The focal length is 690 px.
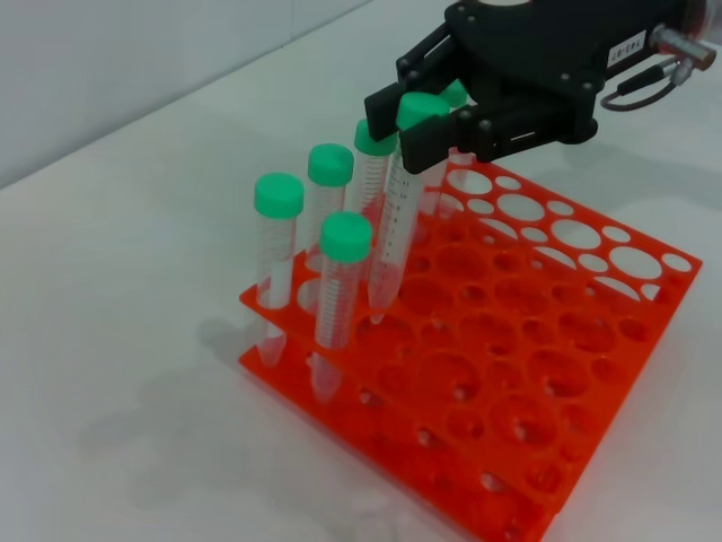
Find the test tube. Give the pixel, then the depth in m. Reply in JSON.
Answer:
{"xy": [395, 216], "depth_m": 0.306}

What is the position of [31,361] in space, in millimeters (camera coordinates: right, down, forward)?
(-160, 43, 344)

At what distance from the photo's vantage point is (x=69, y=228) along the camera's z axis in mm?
421

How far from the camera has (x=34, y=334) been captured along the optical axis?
1.170ft

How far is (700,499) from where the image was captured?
336 mm

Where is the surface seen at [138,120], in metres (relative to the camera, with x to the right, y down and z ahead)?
(-0.162, -0.116, 0.522)

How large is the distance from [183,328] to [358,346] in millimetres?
115

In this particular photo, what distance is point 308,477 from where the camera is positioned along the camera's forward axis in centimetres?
31.6

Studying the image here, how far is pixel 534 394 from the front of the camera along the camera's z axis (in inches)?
12.16

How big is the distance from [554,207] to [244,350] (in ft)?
0.704

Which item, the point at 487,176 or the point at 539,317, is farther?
the point at 487,176

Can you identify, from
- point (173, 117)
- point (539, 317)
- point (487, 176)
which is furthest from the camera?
point (173, 117)

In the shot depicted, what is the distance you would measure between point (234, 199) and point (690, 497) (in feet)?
1.043

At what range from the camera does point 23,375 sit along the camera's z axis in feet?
1.106

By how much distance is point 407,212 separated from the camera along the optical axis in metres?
0.304

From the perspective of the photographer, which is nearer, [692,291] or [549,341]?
[549,341]

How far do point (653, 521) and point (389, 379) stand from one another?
5.67 inches

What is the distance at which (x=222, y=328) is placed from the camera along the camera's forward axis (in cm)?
37.7
